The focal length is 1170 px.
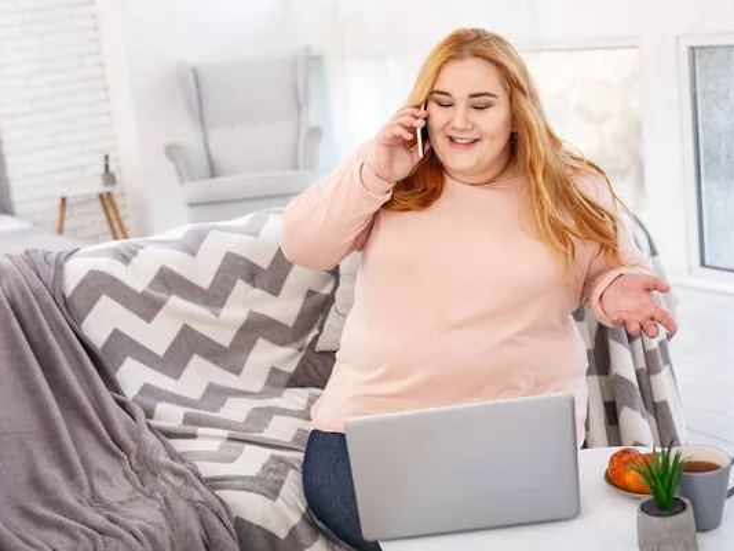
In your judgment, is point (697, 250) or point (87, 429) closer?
point (87, 429)

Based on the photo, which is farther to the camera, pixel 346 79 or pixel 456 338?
pixel 346 79

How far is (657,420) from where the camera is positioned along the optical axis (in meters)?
2.53

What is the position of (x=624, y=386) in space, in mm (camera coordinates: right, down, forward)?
(540, 232, 2461)

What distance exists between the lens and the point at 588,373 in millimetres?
2533

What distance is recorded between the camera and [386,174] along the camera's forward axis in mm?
1965

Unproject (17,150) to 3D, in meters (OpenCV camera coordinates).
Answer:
(-1.86, -0.66, 6.20)

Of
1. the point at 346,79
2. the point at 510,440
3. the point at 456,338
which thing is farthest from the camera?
the point at 346,79

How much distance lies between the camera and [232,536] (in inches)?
80.4

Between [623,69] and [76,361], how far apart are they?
2.97 metres

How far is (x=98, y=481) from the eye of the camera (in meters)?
2.20

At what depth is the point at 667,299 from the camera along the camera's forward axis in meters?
2.67

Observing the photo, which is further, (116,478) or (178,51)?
(178,51)

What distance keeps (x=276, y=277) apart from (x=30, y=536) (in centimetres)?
92

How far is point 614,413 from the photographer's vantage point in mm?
2524

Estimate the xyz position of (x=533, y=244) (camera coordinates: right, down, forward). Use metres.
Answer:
(0.28, -0.05, 1.97)

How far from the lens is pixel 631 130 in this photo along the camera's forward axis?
15.6 feet

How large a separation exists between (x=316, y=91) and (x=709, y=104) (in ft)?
8.54

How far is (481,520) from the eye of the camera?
1563mm

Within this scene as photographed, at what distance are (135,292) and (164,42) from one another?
3.78m

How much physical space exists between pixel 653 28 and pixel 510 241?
2719mm

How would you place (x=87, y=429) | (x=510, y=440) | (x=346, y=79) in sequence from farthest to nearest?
1. (x=346, y=79)
2. (x=87, y=429)
3. (x=510, y=440)

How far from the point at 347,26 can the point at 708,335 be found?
2814 millimetres
